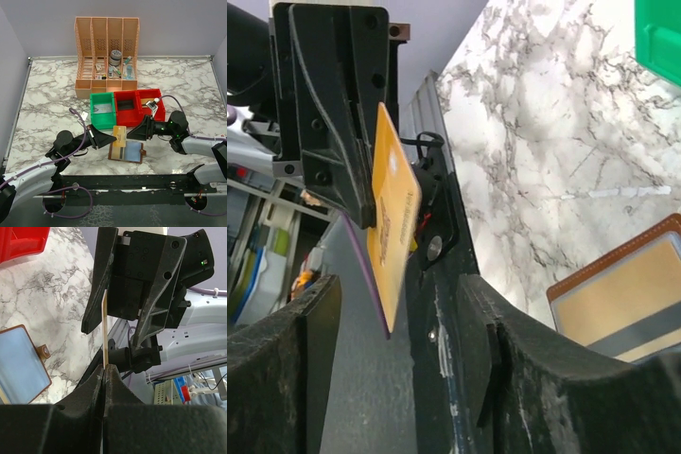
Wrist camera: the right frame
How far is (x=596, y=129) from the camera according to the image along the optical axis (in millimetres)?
329

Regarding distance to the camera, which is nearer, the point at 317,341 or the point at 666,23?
the point at 317,341

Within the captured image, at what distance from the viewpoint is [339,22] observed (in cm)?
21.3

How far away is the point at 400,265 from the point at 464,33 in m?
0.61

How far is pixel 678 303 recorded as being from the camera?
0.22m

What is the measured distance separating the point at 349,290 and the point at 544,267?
1.483 ft

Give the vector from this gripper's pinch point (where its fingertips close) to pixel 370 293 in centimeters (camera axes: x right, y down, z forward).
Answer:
(-10.7, 8.1, 46.1)

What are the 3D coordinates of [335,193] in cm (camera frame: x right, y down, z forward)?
(-6.5, -1.9, 22.3)

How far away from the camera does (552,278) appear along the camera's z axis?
31.4cm

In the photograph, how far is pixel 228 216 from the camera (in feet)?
7.84

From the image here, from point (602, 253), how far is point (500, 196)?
0.14 meters

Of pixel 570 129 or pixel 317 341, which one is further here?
pixel 570 129

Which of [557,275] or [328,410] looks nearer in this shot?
[557,275]

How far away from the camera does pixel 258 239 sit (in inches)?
94.08

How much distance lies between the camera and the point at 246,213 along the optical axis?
248.2 cm

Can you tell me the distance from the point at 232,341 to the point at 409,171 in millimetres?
71

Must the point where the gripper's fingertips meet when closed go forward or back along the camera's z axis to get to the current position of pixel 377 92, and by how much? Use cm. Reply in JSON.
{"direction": "forward", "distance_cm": 6.3}

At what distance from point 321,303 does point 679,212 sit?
0.22 m

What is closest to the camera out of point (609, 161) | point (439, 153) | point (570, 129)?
point (609, 161)

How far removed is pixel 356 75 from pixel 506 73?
31.3 centimetres

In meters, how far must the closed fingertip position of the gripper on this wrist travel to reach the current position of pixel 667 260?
0.16

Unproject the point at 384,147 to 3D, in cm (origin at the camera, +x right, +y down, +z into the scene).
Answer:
(-2.7, -3.0, 15.5)

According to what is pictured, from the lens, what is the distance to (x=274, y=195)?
8.507 ft

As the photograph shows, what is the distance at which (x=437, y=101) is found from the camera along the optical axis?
64.0 cm

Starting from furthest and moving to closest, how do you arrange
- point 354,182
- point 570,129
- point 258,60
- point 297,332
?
1. point 570,129
2. point 258,60
3. point 354,182
4. point 297,332

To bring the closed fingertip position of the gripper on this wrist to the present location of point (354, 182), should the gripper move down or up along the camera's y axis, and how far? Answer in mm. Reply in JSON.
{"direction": "up", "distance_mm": 40}

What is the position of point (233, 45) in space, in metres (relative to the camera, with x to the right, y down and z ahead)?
(-0.146, -0.120, 0.259)
